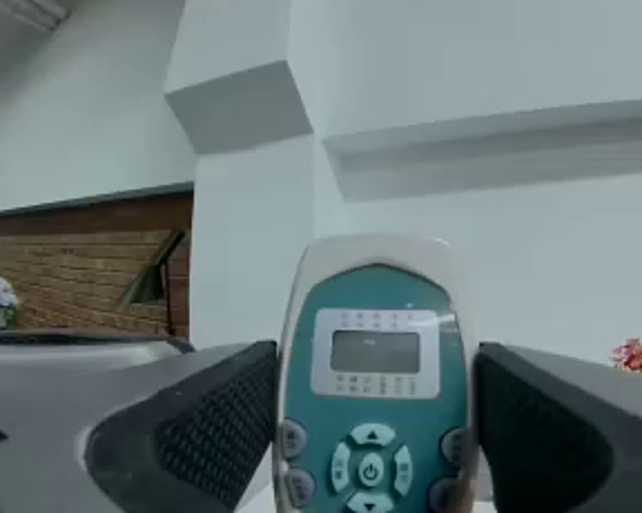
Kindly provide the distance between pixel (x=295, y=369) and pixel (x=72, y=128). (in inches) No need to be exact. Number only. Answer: 78
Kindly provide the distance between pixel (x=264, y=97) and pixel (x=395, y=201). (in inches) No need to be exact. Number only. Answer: 18
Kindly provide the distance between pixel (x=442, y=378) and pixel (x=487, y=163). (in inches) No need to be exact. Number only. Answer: 36
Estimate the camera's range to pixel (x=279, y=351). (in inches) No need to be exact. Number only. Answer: 4
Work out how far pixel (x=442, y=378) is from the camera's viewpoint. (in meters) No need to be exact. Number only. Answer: 0.09
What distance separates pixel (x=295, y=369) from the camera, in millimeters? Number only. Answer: 96
